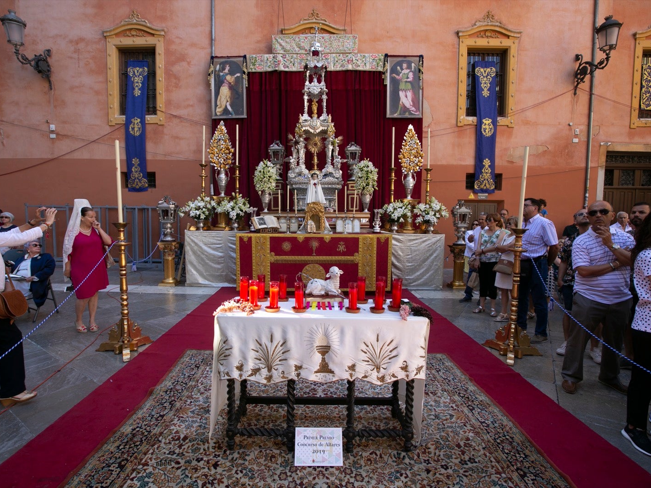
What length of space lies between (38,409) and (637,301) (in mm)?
5354

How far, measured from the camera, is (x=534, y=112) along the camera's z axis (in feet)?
32.7

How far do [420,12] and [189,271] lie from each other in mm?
8593

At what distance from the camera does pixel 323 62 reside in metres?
7.54

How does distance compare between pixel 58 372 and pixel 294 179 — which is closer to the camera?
pixel 58 372

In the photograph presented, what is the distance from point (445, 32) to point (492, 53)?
143cm

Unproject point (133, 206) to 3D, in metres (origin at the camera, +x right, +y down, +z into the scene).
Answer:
(-5.18, -1.02, 10.01)

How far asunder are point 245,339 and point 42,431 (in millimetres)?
1761

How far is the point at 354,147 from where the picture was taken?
810cm

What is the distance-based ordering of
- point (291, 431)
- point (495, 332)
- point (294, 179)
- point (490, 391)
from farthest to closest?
point (294, 179)
point (495, 332)
point (490, 391)
point (291, 431)

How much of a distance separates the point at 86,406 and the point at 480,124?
1011 cm

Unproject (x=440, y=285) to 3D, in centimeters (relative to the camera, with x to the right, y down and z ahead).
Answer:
(229, 82, 758)

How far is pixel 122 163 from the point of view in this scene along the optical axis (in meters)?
10.0

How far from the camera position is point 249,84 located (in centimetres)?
955

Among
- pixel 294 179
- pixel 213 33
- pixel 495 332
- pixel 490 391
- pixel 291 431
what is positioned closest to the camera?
pixel 291 431

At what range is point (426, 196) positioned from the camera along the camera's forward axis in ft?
26.9

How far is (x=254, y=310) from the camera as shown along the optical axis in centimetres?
260

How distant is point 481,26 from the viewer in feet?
31.8

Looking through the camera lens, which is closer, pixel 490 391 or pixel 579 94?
pixel 490 391

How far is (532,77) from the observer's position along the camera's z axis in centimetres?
992

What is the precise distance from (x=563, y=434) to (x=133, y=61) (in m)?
11.7

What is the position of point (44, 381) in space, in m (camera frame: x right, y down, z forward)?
(-2.70, 1.32, 3.54)

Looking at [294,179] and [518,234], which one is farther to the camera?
[294,179]
